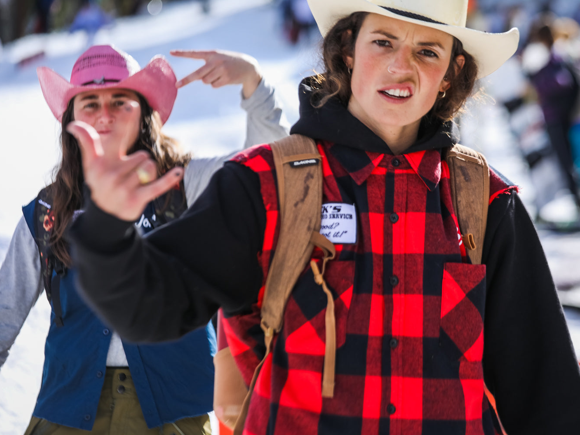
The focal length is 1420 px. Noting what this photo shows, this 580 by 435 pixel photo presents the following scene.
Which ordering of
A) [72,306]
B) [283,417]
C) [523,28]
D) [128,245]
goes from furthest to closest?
[523,28] > [72,306] > [283,417] > [128,245]

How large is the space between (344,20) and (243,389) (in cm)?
119

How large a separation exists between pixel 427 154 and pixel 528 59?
15953 mm

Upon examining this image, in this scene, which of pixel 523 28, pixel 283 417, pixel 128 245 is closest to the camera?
pixel 128 245

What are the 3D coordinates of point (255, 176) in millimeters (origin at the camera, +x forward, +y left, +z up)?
(3629, 89, 104)

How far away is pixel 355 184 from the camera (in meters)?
3.77

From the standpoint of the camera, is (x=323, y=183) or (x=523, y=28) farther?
(x=523, y=28)

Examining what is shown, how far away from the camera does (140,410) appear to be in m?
4.91

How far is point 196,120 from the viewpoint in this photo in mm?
24055

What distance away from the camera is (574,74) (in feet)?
56.1

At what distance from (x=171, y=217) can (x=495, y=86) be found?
1875 cm

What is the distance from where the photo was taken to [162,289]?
315 cm

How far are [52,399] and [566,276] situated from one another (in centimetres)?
961

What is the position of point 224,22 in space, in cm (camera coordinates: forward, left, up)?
(5117, 235, 700)

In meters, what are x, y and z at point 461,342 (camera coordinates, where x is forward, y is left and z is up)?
(3.66, -0.44, -0.32)

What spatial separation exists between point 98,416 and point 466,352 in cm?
166

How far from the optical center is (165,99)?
5.95 metres

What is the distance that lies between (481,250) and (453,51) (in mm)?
755

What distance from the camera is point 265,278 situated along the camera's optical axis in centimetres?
366

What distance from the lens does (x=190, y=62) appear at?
30.8 metres

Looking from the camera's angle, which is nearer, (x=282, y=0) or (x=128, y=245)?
(x=128, y=245)

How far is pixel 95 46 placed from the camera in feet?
19.2
